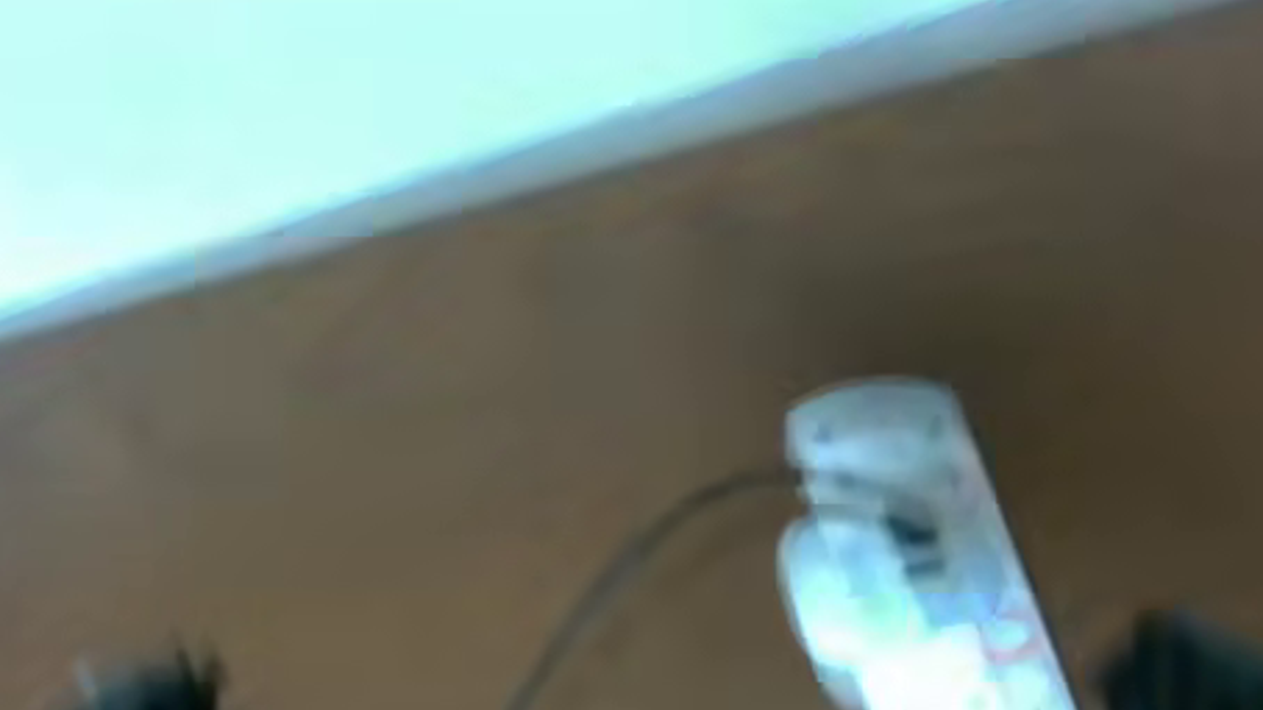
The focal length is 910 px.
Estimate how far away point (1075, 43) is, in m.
0.442
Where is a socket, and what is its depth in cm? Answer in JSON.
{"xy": [961, 689], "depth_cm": 30.0}
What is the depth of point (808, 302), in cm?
41.6
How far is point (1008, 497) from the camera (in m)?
0.351
